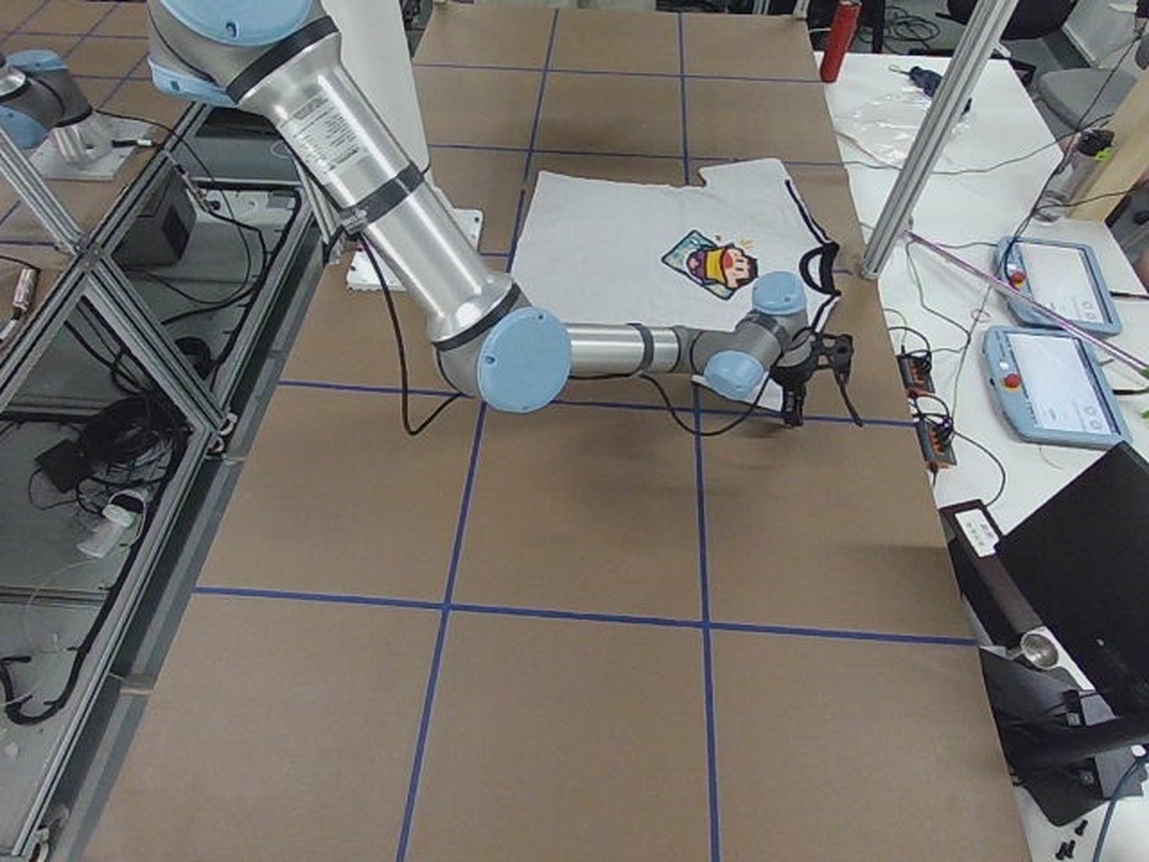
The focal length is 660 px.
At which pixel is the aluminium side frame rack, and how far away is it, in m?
(131, 338), 1.733 m
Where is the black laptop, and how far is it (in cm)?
(1078, 564), 87.8 cm
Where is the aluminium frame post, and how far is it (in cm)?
(984, 27), 101.1 cm
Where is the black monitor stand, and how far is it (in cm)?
(1054, 728), 97.8 cm
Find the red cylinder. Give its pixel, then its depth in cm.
(844, 27), 197.9 cm
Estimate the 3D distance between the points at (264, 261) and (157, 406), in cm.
69.5
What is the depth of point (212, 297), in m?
2.43
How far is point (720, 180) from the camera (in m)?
1.63
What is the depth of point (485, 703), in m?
0.94
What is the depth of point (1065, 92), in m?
2.66
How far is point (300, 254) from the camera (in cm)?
267.5
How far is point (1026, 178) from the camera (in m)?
1.81
